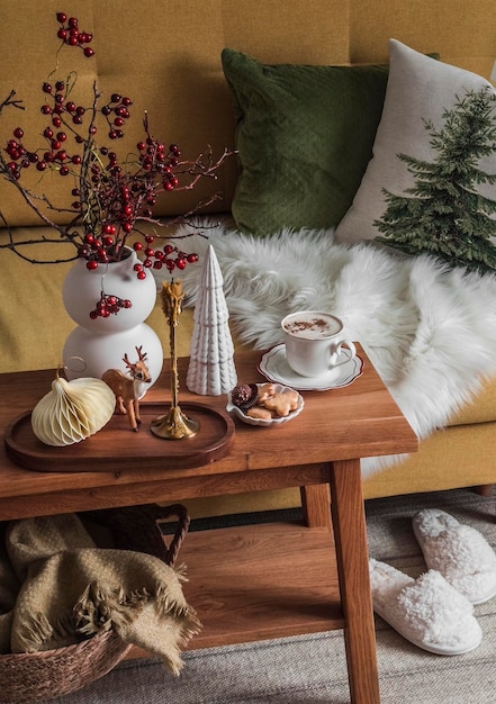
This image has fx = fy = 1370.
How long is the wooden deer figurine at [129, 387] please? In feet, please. 0.4 feet.
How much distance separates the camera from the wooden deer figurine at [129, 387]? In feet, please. 6.5 feet.
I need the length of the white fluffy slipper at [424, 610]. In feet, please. 0.7 feet.
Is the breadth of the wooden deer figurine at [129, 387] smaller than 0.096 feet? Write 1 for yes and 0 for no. 0
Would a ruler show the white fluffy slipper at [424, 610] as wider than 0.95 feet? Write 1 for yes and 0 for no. 0
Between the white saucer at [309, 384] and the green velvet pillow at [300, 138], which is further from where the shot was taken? The green velvet pillow.
